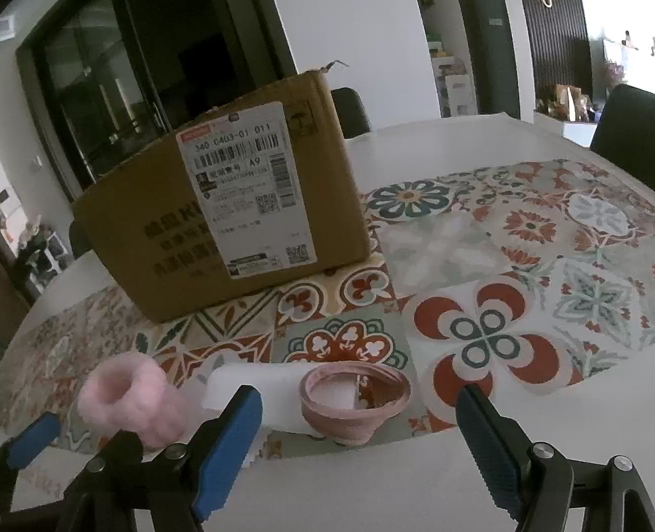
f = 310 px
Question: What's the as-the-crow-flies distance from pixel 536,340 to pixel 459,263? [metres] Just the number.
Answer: 0.087

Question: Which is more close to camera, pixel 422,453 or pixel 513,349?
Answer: pixel 422,453

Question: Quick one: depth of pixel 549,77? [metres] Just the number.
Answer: 1.630

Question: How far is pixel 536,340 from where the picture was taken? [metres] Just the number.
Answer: 0.147

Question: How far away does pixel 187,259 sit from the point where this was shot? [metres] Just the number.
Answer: 0.234

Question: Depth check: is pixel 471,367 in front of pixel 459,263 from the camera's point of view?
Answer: Yes.

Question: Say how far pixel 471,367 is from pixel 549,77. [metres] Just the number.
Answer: 2.741

